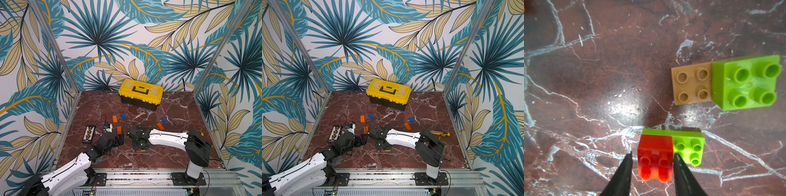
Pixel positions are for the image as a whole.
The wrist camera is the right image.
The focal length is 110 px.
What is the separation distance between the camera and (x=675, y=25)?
0.092 meters

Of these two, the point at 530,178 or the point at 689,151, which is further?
the point at 530,178

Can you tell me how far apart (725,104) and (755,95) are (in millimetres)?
18

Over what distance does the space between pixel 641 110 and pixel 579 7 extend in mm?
103

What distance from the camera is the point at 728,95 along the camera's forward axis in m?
0.077

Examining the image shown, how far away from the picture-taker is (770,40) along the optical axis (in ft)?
0.299

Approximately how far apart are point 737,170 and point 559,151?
0.728 feet

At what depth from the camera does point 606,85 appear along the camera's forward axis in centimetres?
11.1

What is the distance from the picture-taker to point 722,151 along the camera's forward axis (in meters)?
0.126

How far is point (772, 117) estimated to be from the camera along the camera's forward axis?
0.361ft

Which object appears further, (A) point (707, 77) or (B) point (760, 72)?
(A) point (707, 77)

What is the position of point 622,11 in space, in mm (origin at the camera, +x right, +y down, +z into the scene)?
(-27, -68, 91)

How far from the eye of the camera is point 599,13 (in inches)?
3.65

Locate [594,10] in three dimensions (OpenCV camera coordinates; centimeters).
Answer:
(-5.2, -7.0, 9.2)

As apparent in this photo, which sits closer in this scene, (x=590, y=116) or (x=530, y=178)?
(x=590, y=116)

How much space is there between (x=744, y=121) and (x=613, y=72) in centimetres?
13.8

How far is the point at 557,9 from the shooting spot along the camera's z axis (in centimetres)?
9.3
